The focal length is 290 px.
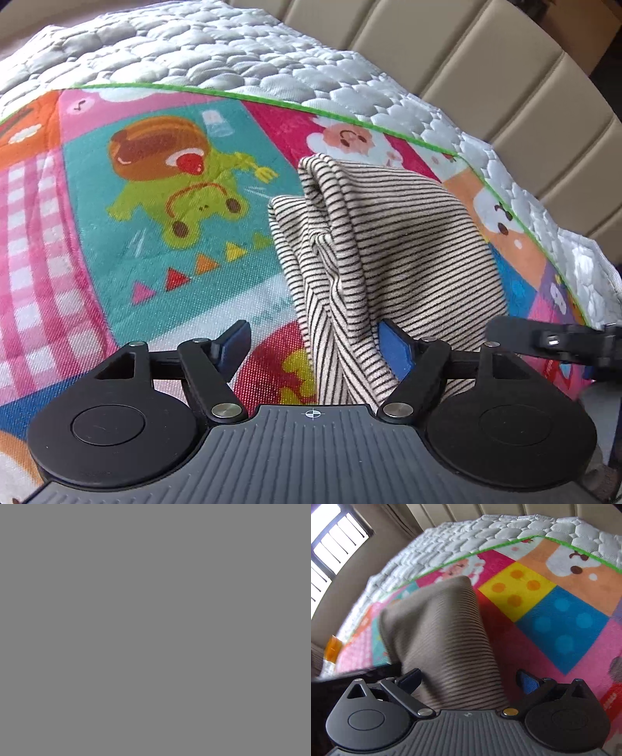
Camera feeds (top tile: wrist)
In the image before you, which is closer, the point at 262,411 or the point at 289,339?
the point at 262,411

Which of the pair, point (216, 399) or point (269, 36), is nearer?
point (216, 399)

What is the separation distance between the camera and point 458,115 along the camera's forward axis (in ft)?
1.70

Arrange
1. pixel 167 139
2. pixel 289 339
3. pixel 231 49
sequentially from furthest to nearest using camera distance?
pixel 231 49, pixel 167 139, pixel 289 339

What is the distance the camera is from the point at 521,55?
0.36 metres

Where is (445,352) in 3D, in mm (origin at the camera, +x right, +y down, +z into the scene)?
(47, 34, 90)

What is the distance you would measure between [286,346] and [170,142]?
19.2 centimetres

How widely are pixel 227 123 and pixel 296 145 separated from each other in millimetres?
74

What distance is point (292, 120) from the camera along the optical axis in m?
0.30

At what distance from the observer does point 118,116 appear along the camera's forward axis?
0.21 metres

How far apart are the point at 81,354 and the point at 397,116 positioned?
19.65 inches

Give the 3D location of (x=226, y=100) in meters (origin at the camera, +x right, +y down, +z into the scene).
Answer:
(-0.092, -0.171, 0.275)

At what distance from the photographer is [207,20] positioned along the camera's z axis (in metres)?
0.43

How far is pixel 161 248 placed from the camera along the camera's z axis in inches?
6.79

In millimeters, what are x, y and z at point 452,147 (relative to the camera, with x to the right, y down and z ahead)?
(250, -192, 449)

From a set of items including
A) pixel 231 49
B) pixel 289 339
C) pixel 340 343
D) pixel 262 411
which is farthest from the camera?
pixel 231 49

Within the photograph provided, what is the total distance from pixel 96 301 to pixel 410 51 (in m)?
0.66

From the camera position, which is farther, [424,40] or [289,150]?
[424,40]

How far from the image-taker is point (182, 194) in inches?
7.80

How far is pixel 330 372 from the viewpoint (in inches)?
5.72

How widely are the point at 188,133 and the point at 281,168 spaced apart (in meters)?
0.09

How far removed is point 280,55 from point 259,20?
24.7cm

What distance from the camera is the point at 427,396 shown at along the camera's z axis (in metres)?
0.07
